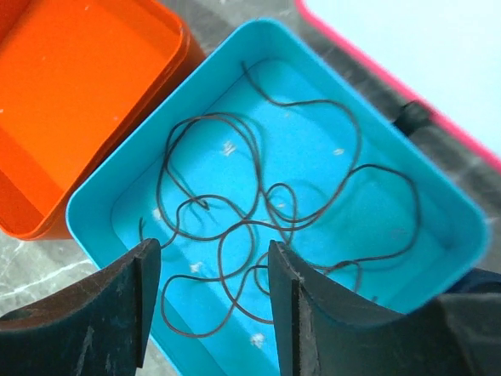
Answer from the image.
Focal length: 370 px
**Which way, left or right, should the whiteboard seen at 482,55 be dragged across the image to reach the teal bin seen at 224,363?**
Left

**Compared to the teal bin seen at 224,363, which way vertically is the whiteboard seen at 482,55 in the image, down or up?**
Up

